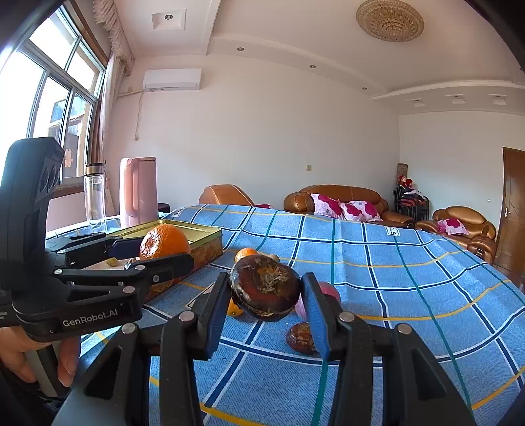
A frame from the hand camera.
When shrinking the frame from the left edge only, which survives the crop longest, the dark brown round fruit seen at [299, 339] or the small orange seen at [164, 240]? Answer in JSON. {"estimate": "the dark brown round fruit"}
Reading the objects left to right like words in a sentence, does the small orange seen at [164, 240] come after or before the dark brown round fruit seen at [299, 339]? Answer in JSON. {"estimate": "before"}
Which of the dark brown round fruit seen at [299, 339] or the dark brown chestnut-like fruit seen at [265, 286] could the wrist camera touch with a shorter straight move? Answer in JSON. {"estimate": "the dark brown chestnut-like fruit"}
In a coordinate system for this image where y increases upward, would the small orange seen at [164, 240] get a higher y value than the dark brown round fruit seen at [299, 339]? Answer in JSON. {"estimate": "yes"}
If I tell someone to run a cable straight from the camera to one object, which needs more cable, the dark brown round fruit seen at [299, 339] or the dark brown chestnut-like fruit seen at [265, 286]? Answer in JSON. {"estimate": "the dark brown round fruit"}
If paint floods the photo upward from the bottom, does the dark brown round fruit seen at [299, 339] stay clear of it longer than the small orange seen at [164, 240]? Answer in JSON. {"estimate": "no"}
